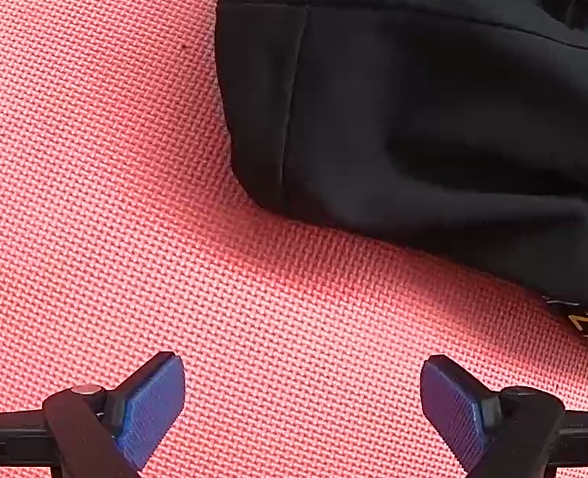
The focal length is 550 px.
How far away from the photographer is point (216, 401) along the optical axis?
0.945 ft

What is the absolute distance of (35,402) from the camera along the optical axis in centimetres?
26.7

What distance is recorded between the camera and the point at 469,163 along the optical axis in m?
0.273

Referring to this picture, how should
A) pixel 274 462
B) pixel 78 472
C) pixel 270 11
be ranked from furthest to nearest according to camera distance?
pixel 274 462 > pixel 270 11 > pixel 78 472

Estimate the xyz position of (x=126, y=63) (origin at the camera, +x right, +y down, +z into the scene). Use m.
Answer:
(-0.099, -0.103, 0.305)

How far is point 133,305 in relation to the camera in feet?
0.940

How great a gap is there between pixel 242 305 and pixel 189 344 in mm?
35

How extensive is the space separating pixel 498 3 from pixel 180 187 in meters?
0.191

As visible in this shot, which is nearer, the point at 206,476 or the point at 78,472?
the point at 78,472

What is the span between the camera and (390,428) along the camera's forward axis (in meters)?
0.305

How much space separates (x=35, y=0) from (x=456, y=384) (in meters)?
0.325

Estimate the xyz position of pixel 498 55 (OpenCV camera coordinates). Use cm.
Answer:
(9.5, -8.6, 23.8)

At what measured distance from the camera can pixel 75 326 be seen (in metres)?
0.278

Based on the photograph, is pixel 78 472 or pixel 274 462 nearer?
pixel 78 472

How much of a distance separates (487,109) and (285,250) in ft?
0.433

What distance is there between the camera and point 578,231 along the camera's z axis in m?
0.286

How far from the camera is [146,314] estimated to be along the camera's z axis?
0.287 m

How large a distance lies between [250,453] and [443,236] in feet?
0.522

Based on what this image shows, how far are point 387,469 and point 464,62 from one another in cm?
22.6

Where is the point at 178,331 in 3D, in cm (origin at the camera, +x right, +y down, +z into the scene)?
(-6.1, 4.9, 28.9)

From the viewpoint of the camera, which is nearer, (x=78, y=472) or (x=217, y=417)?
(x=78, y=472)

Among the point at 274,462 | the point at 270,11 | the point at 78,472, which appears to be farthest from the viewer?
the point at 274,462

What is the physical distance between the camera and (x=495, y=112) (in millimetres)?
255
